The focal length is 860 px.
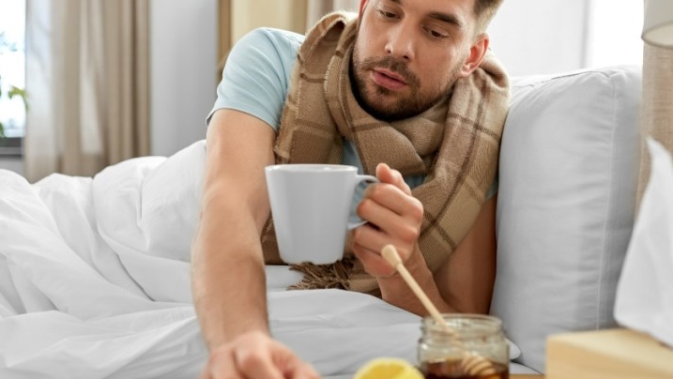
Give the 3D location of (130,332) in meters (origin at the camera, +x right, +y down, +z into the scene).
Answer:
(-0.29, 0.20, 1.22)

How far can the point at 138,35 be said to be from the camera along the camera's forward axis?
4.18 meters

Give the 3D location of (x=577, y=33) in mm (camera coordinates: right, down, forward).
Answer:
(887, -575, 3118)

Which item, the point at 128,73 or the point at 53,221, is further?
the point at 128,73

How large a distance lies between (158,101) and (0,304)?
3.01m

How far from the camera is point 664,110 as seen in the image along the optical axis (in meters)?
1.05

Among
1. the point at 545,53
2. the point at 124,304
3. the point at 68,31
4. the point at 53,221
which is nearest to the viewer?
the point at 124,304

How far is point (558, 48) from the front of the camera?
10.3ft

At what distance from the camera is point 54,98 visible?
4138 mm

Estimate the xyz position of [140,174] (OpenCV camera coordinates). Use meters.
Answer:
(-0.44, -0.03, 1.99)

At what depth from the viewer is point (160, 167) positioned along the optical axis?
1.90 metres

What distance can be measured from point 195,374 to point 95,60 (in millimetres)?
3305

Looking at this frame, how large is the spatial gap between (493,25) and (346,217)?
2419 millimetres

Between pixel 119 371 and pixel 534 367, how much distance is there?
0.55 meters

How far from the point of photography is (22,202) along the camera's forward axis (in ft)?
5.60

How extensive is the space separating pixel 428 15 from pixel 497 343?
733 millimetres

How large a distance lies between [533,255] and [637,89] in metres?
0.28

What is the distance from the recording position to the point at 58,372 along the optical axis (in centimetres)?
109

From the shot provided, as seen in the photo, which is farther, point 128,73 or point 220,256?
point 128,73

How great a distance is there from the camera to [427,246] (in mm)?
1345

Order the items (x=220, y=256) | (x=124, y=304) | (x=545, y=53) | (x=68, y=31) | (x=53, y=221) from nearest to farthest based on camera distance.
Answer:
(x=220, y=256) → (x=124, y=304) → (x=53, y=221) → (x=545, y=53) → (x=68, y=31)

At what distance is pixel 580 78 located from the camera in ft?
4.01
